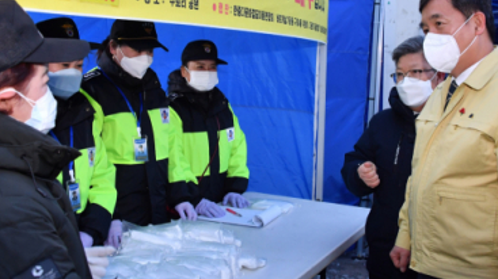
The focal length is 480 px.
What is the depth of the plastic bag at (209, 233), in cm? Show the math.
Edge pixels: (183, 232), (240, 241)
True size ≈ 24.4 cm
Size in pixels = √((240 - 183)² + (241 - 232)²) = 58 px
Depth = focal length · true size / size in pixels = 480 · 24.4 / 58 = 201.9 cm
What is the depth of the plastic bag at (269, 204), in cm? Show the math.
Edge pixels: (253, 203), (291, 208)
True size ≈ 21.7 cm
Size in pixels = √((291 - 253)² + (208 - 203)²) = 38 px
Depth = focal length · true size / size in pixels = 480 · 21.7 / 38 = 274.1 cm
